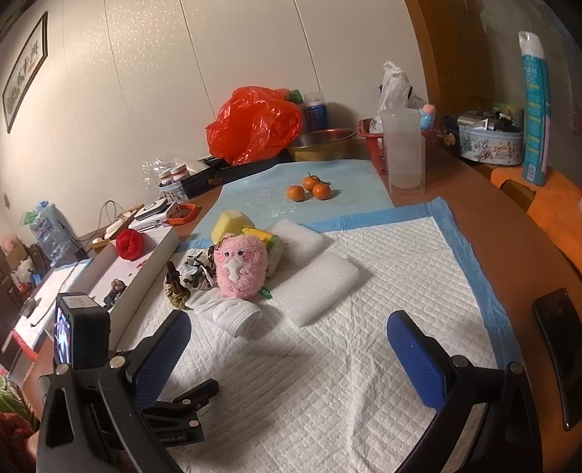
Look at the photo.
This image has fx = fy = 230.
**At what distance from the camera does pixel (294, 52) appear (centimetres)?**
Around 60.8 cm

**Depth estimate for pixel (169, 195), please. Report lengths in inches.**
Around 25.7 in

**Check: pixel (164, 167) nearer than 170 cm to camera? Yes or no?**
Yes

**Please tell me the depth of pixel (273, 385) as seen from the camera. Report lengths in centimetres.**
Around 17.8 cm

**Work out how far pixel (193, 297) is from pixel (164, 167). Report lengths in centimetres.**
Around 73.9 cm

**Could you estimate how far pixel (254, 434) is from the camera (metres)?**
Around 0.140 m

